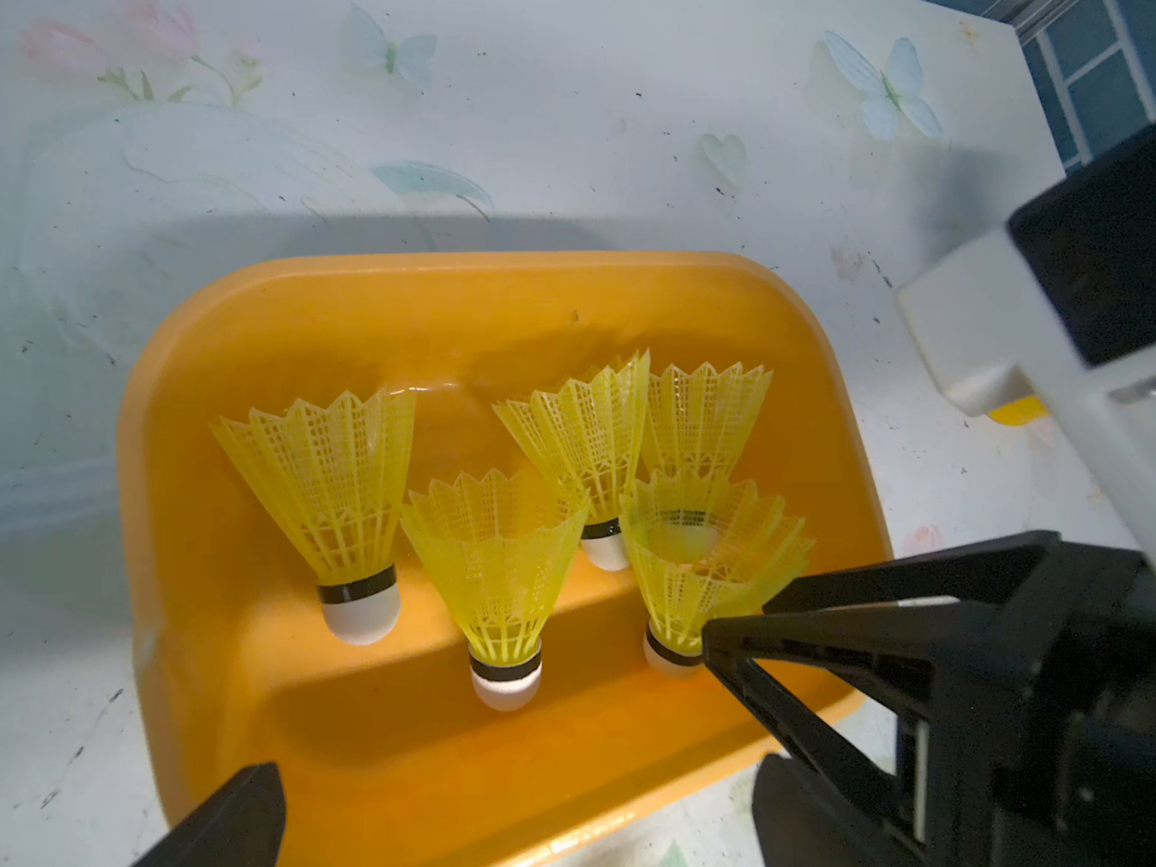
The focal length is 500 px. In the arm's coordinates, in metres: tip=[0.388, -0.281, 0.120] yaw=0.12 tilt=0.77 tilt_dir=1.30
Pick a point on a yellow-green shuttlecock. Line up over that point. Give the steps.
Yellow-green shuttlecock: pixel (575, 427)
Going straight down, the gripper lands at: (420, 687)
Offset right in the picture ≈ 0.044 m
Offset up in the picture ≈ 0.086 m
Picture right, in the arm's axes = (cos(yaw), sin(yaw)) = (cos(0.12), sin(0.12)) = (0.993, 0.120)
Picture up, in the arm's axes = (-sin(yaw), cos(yaw)) = (-0.120, 0.993)
Move = offset right × picture right + offset up × picture up = 0.044 × (0.993, 0.120) + 0.086 × (-0.120, 0.993) = (0.033, 0.091) m
Target = tip + move = (0.388, -0.281) + (0.033, 0.091) = (0.421, -0.190) m
Distance to move = √(0.033² + 0.091²) = 0.097 m
Lined up to begin with (within 0.02 m)? 0.097 ≥ 0.02, so no
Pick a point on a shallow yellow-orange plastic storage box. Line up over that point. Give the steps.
Shallow yellow-orange plastic storage box: pixel (440, 794)
Going straight down, the gripper lands at: (420, 687)
Offset right in the picture ≈ 0.005 m
Offset up in the picture ≈ -0.029 m
Picture right, in the arm's axes = (cos(yaw), sin(yaw)) = (cos(0.12), sin(0.12)) = (0.993, 0.120)
Picture up, in the arm's axes = (-sin(yaw), cos(yaw)) = (-0.120, 0.993)
Move = offset right × picture right + offset up × picture up = 0.005 × (0.993, 0.120) + (-0.029) × (-0.120, 0.993) = (0.008, -0.028) m
Target = tip + move = (0.388, -0.281) + (0.008, -0.028) = (0.396, -0.309) m
Distance to move = √(0.008² + (-0.028)²) = 0.029 m
Lined up to begin with (within 0.02 m)? 0.029 ≥ 0.02, so no
